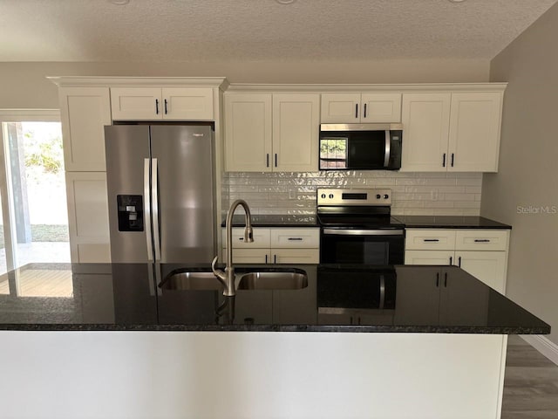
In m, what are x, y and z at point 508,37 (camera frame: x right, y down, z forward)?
(1.97, -1.47, 3.04)

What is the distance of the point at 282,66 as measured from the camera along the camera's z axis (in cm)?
356

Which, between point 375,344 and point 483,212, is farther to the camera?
point 483,212

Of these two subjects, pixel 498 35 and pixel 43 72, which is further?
pixel 43 72

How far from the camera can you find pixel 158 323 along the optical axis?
1.13 m

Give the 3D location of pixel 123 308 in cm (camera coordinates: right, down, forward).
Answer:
(-55, 35, 124)

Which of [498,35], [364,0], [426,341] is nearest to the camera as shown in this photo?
[426,341]

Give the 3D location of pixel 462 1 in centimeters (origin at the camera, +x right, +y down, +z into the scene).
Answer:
(128, -145, 247)

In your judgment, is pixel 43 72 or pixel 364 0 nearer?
pixel 364 0

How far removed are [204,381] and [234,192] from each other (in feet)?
8.53

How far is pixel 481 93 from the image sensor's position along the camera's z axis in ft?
10.6

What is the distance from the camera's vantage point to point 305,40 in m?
3.10

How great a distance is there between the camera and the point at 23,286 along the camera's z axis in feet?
4.87

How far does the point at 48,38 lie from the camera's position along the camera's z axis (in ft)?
10.1

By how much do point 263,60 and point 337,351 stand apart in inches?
121

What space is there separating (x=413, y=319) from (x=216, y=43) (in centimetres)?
290

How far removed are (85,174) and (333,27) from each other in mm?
2474

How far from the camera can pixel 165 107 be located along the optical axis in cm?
311

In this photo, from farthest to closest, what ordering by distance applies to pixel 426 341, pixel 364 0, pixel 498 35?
pixel 498 35, pixel 364 0, pixel 426 341

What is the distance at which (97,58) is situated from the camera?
11.5ft

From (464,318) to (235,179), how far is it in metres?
2.83

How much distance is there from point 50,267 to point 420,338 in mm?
1723

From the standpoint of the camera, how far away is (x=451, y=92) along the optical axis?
10.6ft
